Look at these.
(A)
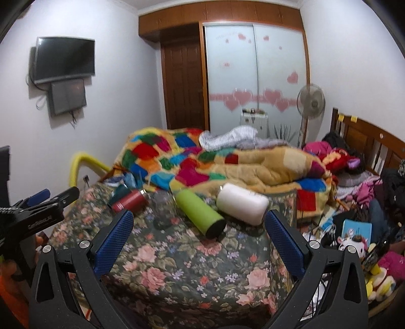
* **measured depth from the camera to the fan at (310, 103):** 1.3 m
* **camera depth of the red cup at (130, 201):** 0.5 m
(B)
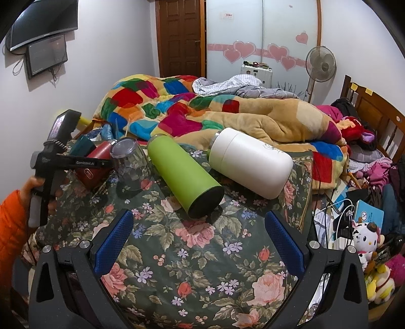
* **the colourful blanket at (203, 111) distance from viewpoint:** 0.7 m
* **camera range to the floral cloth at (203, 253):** 0.2 m
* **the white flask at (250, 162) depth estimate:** 0.2 m
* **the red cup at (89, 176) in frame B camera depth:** 0.3 m
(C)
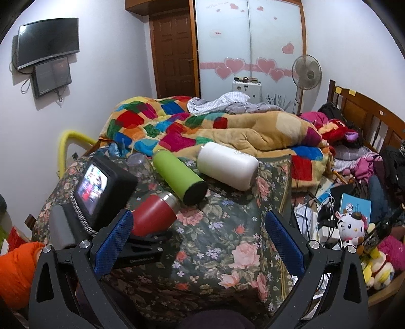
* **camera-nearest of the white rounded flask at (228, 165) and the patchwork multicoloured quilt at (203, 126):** the white rounded flask
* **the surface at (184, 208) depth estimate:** 0.3 m
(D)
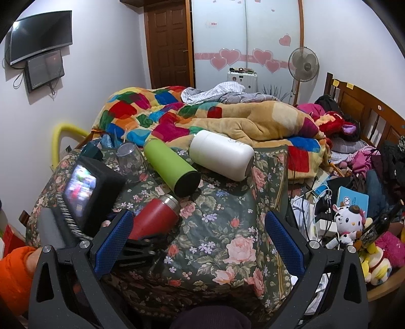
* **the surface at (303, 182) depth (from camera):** 0.6 m
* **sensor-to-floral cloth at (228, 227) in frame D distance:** 0.3 m
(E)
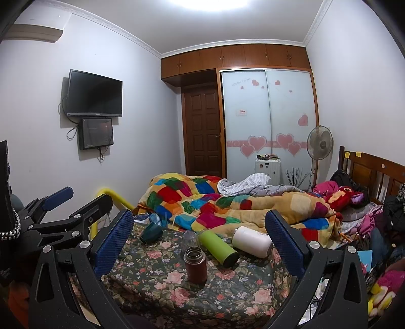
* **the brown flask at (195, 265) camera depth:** 0.4 m
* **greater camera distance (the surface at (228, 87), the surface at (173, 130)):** the surface at (173, 130)
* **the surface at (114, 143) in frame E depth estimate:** 1.6 m
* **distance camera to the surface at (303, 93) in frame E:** 1.8 m
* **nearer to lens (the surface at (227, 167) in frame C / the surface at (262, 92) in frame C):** the surface at (227, 167) in frame C
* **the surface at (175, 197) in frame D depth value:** 0.3 m
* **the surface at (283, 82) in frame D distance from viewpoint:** 1.7 m
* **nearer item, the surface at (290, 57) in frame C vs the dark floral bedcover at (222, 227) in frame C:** the dark floral bedcover at (222, 227) in frame C
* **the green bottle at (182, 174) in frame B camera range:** 0.2 m
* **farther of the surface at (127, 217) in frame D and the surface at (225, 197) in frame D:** the surface at (225, 197) in frame D
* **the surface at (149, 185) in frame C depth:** 0.4 m
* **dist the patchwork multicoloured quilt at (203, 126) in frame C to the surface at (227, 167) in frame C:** 0.6 m
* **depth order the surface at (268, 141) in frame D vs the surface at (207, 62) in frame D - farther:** the surface at (207, 62) in frame D
